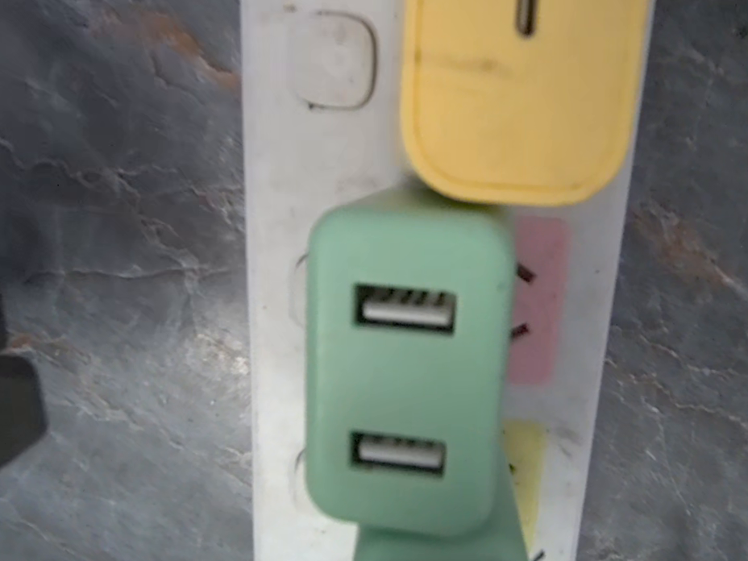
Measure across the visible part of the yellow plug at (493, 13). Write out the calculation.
Actual size ≈ 2.8 cm
Endpoints: (405, 10), (648, 20)
Size in the image = sqrt((648 - 405)^2 + (20 - 10)^2) = 243 px
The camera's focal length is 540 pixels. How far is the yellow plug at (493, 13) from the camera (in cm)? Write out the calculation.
Depth = focal length * actual size / size in the image = 540 * 2.8 / 243 = 6.2 cm
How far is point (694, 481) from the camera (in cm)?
15.9
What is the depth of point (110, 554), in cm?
16.3
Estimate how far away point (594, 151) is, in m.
0.065
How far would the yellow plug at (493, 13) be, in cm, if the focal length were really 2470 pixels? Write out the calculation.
Depth = focal length * actual size / size in the image = 2470 * 2.8 / 243 = 28.5 cm
